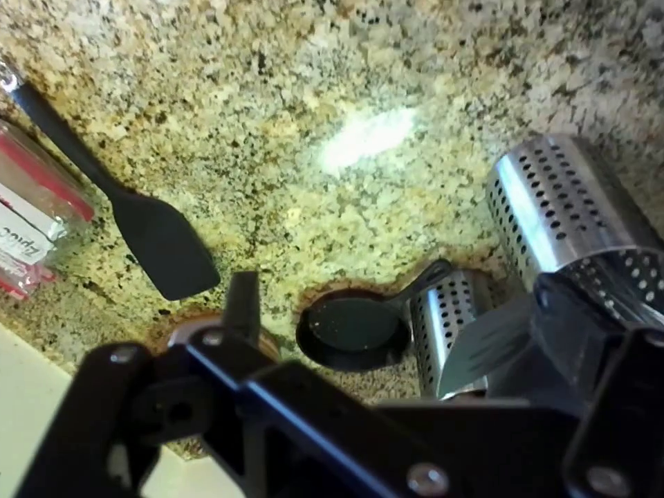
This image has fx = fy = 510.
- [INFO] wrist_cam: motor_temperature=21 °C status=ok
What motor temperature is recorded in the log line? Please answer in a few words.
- 21 °C
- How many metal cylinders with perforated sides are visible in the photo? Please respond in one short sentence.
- There are two perforated metal cylinders visible.
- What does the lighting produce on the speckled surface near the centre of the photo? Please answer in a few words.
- A bright white glare
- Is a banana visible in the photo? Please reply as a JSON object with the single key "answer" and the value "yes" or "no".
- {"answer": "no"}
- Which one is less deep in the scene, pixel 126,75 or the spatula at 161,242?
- Pixel 126,75.
